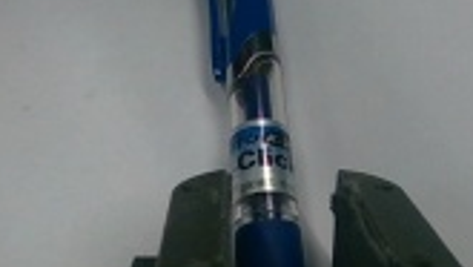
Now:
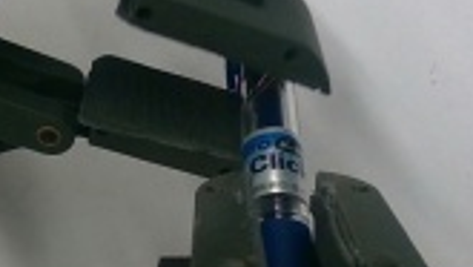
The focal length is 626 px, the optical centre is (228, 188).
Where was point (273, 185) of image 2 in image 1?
moved
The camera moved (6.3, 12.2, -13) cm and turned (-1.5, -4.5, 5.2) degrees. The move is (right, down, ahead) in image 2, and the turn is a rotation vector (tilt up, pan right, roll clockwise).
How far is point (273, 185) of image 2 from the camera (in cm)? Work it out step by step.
In image 1: it moved, so can't triangulate
Depth ≈ 9.5 cm
